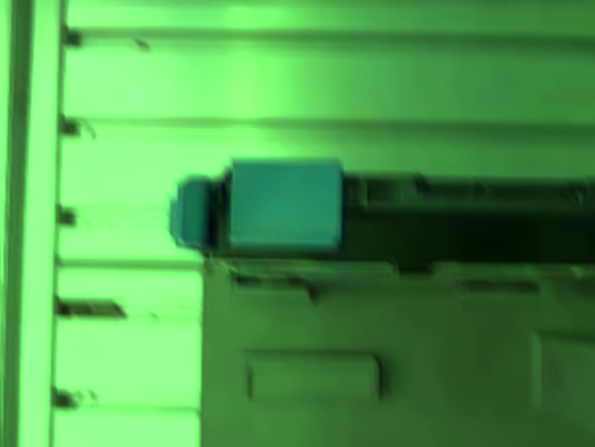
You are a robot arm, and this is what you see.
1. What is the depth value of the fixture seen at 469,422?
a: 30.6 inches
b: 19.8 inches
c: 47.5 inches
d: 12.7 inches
d
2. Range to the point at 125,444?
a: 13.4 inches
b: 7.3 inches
a
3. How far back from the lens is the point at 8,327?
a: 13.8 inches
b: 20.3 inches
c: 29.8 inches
a
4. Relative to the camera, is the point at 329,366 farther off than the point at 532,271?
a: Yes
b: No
a
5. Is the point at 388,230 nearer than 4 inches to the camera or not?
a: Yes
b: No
b
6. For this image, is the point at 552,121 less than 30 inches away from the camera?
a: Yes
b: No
a
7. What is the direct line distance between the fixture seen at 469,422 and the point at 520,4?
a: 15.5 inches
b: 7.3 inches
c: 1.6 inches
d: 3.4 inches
b
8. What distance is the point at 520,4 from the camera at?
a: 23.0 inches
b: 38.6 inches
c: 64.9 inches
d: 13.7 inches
d
